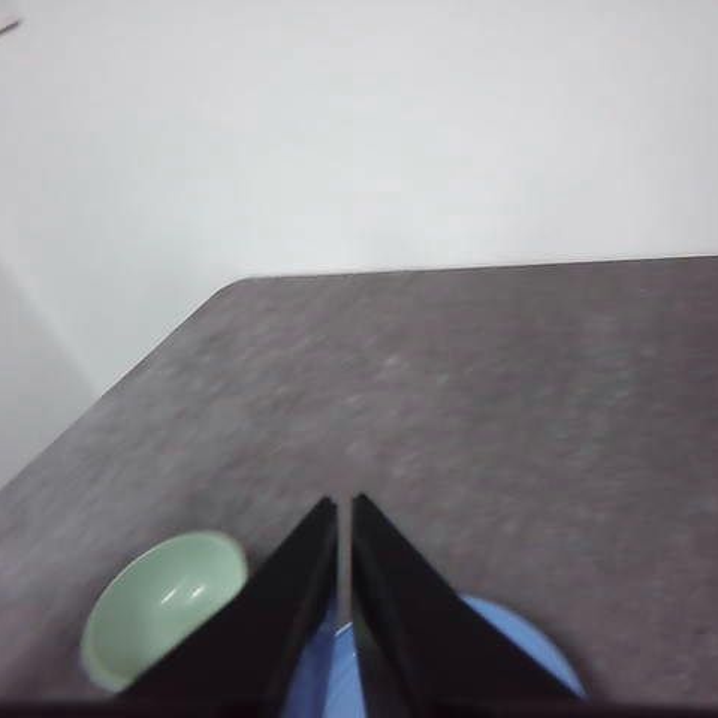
How far forward is the blue plate at (344, 691), measured from the fingertips along where the gripper points? Give it in inches. 9.4
The blue plate at (344, 691) relative to the end effector axis, up/down, as seen from the wrist camera? Give it in inches. down by 11.9
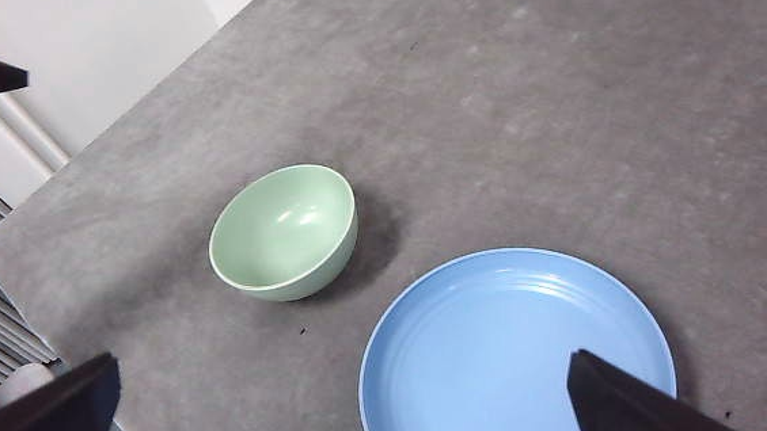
How far forward is the blue plate at (470, 423), measured from the fingertips along where the gripper points? Give it in inches. 8.9
The blue plate at (470, 423) relative to the end effector axis, up/down, as seen from the wrist camera? Give it in inches. down by 7.8
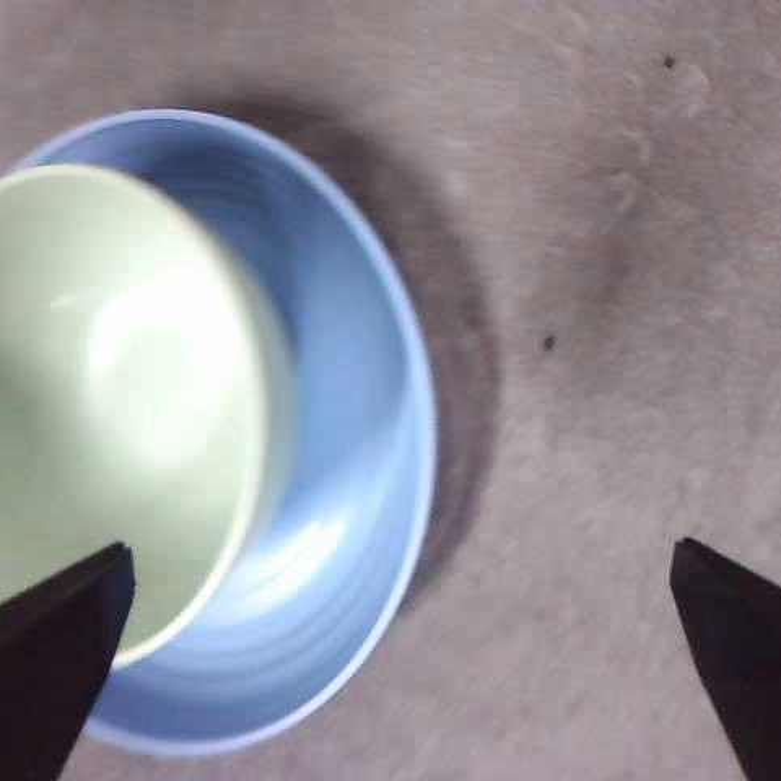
How far forward is the blue plate at (308, 602), measured from the fingertips along where the gripper points? Give it in inches. 3.6
The blue plate at (308, 602) relative to the end effector axis, up/down, as seen from the wrist camera? Give it in inches. down by 3.1
